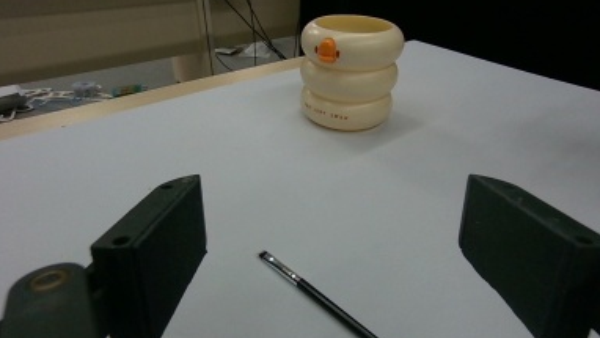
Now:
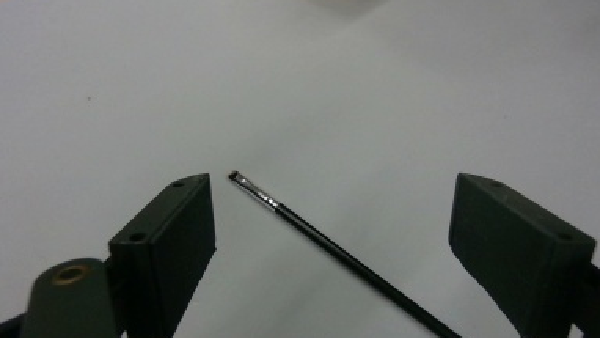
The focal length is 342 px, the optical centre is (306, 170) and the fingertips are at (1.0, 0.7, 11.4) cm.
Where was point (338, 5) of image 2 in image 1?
[351, 141]
